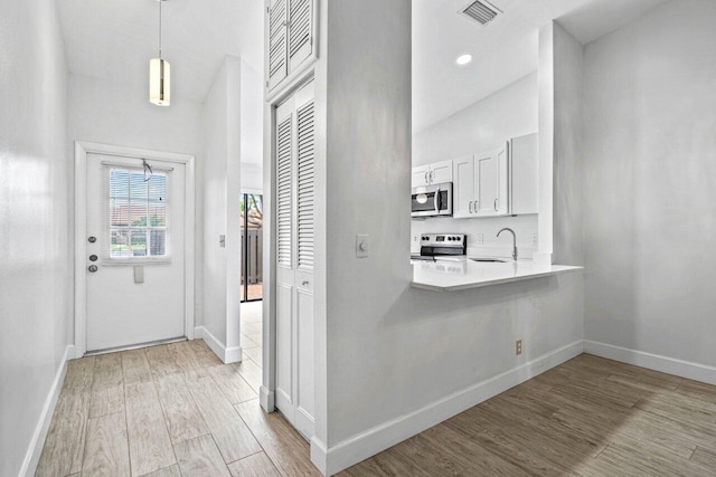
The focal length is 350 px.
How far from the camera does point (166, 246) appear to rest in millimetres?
3828

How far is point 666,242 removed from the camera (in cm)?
291

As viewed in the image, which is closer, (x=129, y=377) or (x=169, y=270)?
(x=129, y=377)

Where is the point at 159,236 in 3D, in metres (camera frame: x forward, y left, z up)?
(3.80, 2.15, 0.02)

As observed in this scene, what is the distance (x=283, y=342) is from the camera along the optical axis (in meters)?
2.18

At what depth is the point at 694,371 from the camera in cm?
276

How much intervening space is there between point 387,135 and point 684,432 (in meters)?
2.38

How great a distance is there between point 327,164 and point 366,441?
4.58 feet

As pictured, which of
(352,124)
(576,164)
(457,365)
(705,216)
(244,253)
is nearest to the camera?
(352,124)

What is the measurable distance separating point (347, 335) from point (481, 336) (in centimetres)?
108

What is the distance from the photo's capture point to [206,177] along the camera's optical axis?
382 cm

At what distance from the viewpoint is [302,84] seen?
6.48 ft

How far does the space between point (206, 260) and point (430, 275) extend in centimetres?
263

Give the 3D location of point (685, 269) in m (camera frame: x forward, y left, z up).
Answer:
(2.82, -2.63, -0.25)

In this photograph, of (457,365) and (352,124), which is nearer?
(352,124)

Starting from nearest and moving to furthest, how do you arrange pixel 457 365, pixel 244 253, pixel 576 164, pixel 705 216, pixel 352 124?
pixel 352 124, pixel 457 365, pixel 705 216, pixel 576 164, pixel 244 253

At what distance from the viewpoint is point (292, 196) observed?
6.84 feet

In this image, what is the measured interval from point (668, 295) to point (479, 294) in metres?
1.88

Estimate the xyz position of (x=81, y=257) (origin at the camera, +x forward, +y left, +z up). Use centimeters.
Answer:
(334, 263, -18)

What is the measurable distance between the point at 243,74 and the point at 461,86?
2.36 metres

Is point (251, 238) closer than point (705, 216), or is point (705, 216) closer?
point (705, 216)

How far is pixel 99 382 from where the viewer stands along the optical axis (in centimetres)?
273

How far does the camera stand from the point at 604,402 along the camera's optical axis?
2379 millimetres
